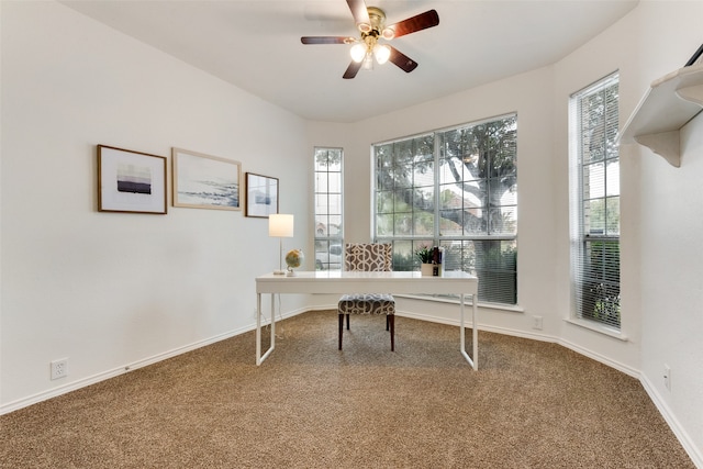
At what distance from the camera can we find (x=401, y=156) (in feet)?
13.9

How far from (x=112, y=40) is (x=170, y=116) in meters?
0.65

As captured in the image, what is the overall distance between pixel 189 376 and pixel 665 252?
3.40 m

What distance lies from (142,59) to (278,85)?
4.18 ft

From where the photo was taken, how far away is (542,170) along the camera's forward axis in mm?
3119

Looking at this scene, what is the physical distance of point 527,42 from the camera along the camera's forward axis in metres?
2.66

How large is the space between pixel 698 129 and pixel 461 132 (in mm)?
2363

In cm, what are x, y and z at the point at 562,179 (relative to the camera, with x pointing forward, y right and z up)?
(295, 205, 53)

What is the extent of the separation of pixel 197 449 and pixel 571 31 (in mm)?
3946

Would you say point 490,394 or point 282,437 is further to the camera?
point 490,394

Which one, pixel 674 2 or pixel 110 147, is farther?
pixel 110 147

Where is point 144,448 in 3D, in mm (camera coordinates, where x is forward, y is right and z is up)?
(1568, -1068, -1105)

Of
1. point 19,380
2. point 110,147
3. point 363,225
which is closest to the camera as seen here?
point 19,380

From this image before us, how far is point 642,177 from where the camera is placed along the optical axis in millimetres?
2234

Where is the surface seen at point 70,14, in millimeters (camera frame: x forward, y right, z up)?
(2180, -2012, 1575)

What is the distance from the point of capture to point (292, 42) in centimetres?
263

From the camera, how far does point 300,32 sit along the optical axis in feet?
8.20

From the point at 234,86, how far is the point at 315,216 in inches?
76.9

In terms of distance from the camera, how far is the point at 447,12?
7.44ft

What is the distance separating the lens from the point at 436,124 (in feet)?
12.6

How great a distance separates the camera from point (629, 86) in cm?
234

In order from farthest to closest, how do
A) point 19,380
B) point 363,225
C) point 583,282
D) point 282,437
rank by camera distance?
point 363,225
point 583,282
point 19,380
point 282,437

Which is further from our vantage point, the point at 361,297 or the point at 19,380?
the point at 361,297
